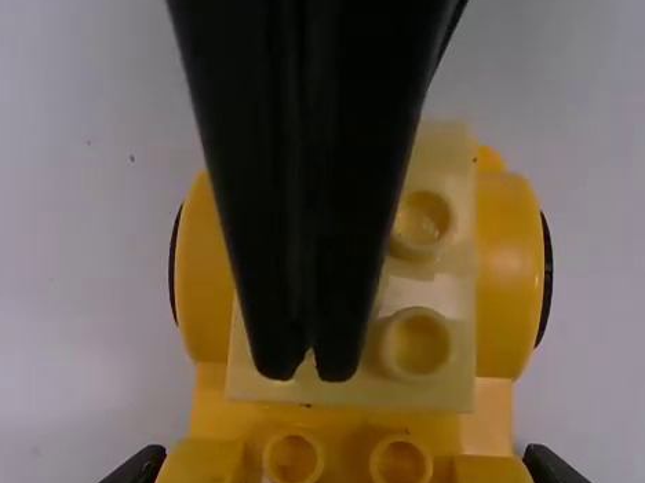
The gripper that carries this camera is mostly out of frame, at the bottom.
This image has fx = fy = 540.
tool tip to the pale yellow block at (433, 278), distance please
Report lengths in cm.
Estimated at 4 cm.
